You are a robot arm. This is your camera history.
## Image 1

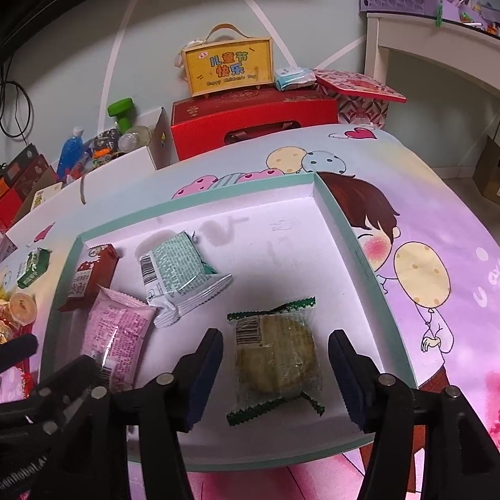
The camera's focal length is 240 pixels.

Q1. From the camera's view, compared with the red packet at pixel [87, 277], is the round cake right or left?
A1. right

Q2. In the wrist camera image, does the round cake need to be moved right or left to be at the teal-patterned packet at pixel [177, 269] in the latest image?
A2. left

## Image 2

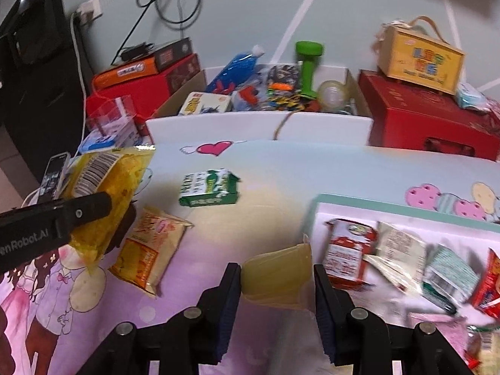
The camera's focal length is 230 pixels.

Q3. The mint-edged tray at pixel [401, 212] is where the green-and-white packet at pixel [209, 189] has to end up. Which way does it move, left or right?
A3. right

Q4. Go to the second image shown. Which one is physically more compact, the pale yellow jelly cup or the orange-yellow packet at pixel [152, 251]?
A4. the pale yellow jelly cup

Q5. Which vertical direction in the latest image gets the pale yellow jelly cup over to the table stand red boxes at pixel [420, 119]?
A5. up

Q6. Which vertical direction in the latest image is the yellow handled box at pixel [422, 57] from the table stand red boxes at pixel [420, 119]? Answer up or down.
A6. up

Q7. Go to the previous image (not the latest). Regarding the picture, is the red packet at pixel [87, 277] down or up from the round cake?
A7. up

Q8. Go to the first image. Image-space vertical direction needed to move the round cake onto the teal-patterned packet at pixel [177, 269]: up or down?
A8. up

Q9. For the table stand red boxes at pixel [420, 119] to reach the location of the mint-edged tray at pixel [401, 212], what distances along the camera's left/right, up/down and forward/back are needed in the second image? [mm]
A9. 132 millimetres left, 171 millimetres down and 115 millimetres back

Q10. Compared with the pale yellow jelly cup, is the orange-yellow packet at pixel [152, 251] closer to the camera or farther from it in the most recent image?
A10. farther

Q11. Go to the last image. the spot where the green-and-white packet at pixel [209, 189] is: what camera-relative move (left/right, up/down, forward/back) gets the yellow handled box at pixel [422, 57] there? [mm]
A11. 424 millimetres left, 330 millimetres down and 104 millimetres back

